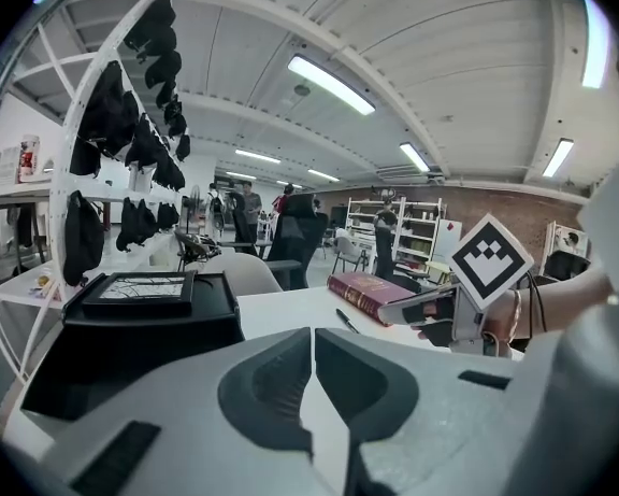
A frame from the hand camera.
Query: please estimate depth for the point at (243, 337)
In cm, please.
Result: ~17 cm
Query: Please compute the straight-line distance between the point at (243, 337) and the point at (192, 281). In cm, please.
Result: ~13 cm
Query: How far away from the viewer does the point at (192, 281) sit (cm)?
Result: ~22 cm
Query: How far is the point at (411, 196) from me, looking through this camera (cm)?
Result: ~395 cm
Query: Camera-to-point at (451, 175) range (cm)?
Result: ~311 cm
